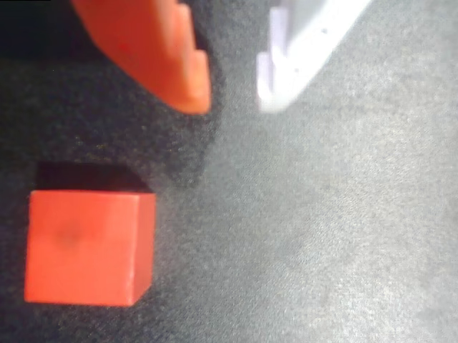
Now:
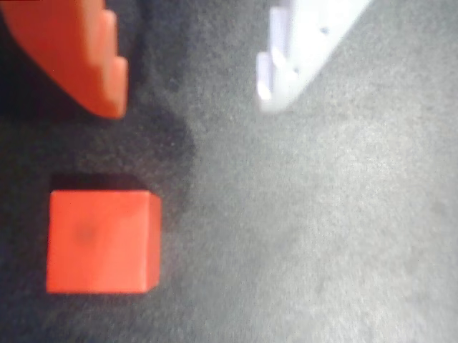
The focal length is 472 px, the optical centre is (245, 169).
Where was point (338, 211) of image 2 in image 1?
[349, 216]
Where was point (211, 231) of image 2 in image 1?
[209, 232]
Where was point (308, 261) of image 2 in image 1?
[313, 269]
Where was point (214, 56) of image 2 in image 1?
[220, 36]
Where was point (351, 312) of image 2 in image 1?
[356, 325]
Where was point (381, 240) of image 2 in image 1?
[395, 249]
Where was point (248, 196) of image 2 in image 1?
[252, 195]
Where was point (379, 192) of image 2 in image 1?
[396, 197]
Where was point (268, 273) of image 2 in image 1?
[269, 280]
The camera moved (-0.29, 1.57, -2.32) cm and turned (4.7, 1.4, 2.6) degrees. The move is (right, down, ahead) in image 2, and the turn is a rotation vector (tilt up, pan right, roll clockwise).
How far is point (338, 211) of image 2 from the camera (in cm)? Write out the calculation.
Same point in image 1: (349, 216)
Lens distortion: small
Without the rotation = (349, 216) rotated by (-4.7, -1.4, -2.6) degrees = (341, 251)
Shift in y = 251 - 211 = 40 px
Pixels from centre = 251 - 169 = 82 px
Depth = (focal length · move down - pixels from centre · move ahead) / shift = (472 · 1.57 - 82 · (-2.32)) / 40 = (741.04 - (-190.24)) / 40 = 931.28 / 40 = 23.3 cm
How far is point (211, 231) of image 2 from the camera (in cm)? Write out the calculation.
Same point in image 1: (209, 232)
Lens distortion: small
Without the rotation = (209, 232) rotated by (-4.7, -1.4, -2.6) degrees = (201, 274)
Shift in y = 274 - 231 = 43 px
Pixels from centre = 274 - 169 = 105 px
Depth = (focal length · move down - pixels from centre · move ahead) / shift = (472 · 1.57 - 105 · (-2.32)) / 43 = (741.04 - (-243.6)) / 43 = 984.64 / 43 = 22.9 cm
